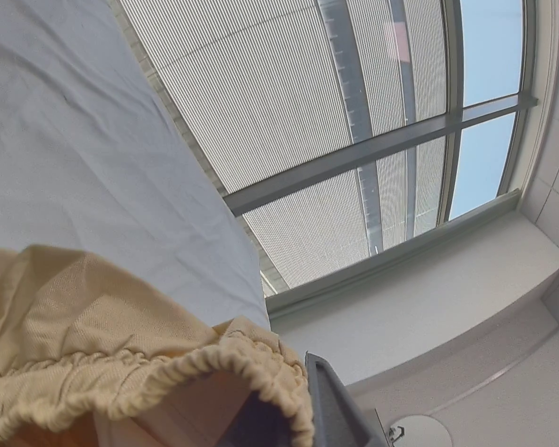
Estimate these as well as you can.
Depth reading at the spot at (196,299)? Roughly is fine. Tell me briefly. Estimated at 2 feet.
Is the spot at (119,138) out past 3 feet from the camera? No
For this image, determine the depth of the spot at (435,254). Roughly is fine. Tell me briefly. That's 6 feet.
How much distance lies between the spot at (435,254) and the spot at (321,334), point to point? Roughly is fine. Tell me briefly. Roughly 4 feet in a straight line.
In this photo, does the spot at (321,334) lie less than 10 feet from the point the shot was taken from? Yes
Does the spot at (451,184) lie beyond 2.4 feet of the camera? Yes
